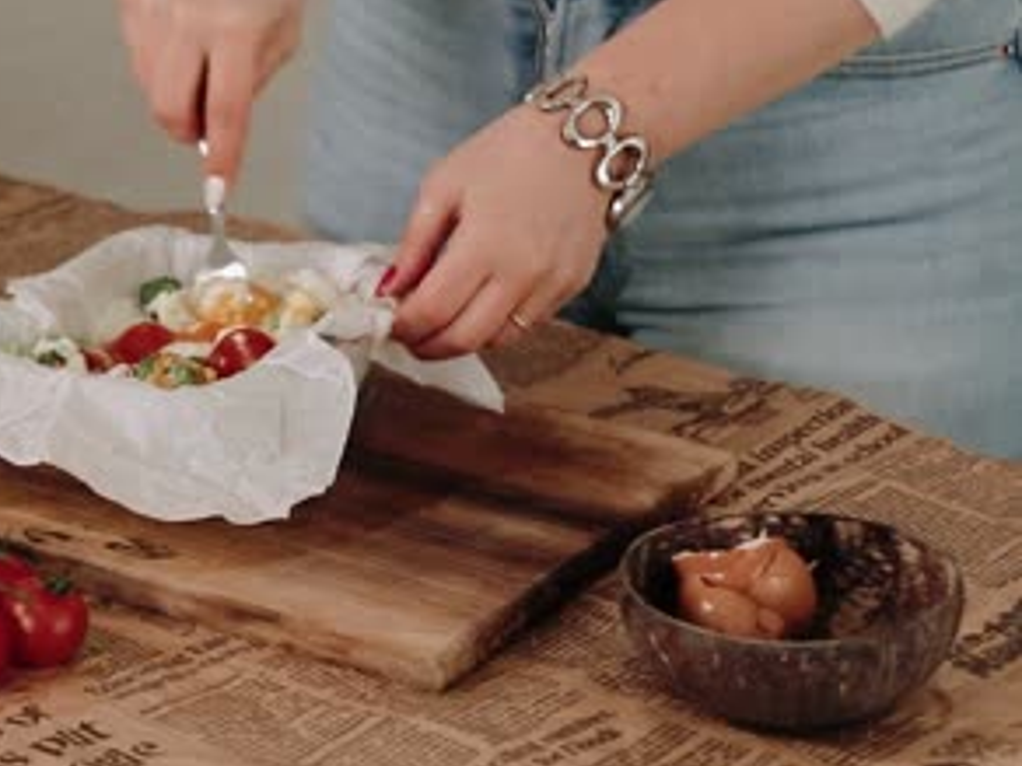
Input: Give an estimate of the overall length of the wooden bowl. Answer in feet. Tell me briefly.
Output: Around 0.5 ft long.
